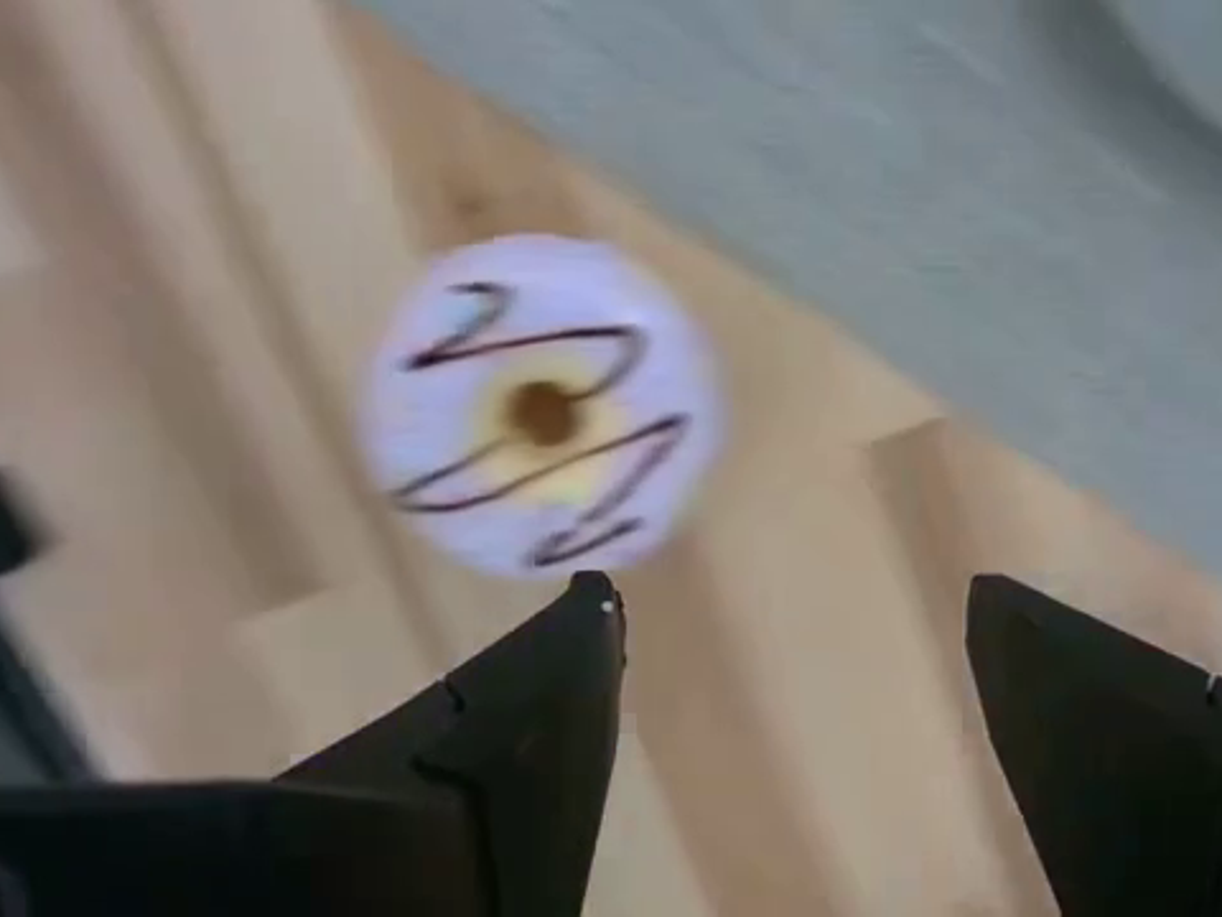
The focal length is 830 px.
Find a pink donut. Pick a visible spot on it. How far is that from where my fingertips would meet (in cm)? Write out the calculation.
Where the fingertips would meet: at (800, 602), depth: about 10.9 cm
Pink donut: at (546, 411), depth: about 18.5 cm
Ahead = object depth - fingertip depth = 18.5 - 10.9 = 7.6 cm
Right of the fingertips: about -4.9 cm
Down from the fingertips: about -3.0 cm
Distance = sqrt(ahead^2 + right^2 + down^2) = sqrt(7.6^2 + (-4.9)^2 + (-3.0)^2) = 9.5 cm
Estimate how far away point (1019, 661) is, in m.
0.091
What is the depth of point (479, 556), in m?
0.198
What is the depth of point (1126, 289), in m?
0.220
